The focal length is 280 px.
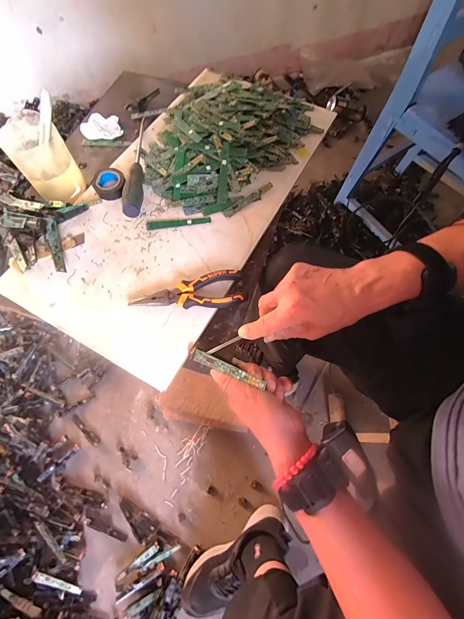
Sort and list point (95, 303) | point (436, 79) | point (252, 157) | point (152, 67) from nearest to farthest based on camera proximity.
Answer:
point (95, 303) < point (252, 157) < point (436, 79) < point (152, 67)

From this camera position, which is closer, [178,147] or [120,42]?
[178,147]

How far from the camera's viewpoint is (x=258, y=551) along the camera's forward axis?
1.707ft

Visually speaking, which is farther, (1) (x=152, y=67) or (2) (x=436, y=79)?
(1) (x=152, y=67)

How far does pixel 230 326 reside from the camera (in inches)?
15.23

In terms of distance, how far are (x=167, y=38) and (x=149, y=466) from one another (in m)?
1.32

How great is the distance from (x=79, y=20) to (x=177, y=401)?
1136 millimetres

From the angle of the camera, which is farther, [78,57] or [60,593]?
[78,57]

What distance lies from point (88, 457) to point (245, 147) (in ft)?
2.49

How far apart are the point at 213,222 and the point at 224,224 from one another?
0.059 feet

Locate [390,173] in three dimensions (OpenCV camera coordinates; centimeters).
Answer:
(50.3, -43.3, 89.6)

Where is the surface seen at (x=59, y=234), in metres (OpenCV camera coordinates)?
(-0.259, -0.112, 0.421)

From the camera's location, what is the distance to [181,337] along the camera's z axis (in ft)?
1.21

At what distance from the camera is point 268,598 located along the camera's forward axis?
1.258ft

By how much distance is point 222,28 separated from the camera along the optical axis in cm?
92.8

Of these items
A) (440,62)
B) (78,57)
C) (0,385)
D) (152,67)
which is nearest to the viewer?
(440,62)

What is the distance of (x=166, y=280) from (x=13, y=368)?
62.6 centimetres

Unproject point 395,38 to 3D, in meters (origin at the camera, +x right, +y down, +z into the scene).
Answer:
(0.535, -0.885, 0.921)

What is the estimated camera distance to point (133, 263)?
1.344 ft

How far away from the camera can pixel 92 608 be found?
22.75 inches

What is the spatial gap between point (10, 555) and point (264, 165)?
91.0 cm

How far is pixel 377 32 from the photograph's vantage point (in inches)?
34.95

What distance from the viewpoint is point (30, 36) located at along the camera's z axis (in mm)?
848
